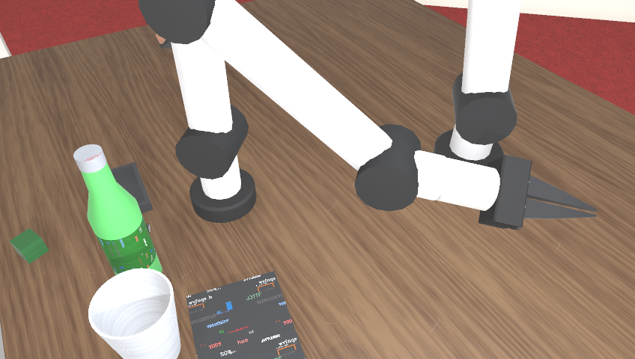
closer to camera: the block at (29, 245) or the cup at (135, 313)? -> The cup.
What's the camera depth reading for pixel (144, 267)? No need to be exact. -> About 626 mm.
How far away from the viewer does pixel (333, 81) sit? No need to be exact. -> About 1062 mm.
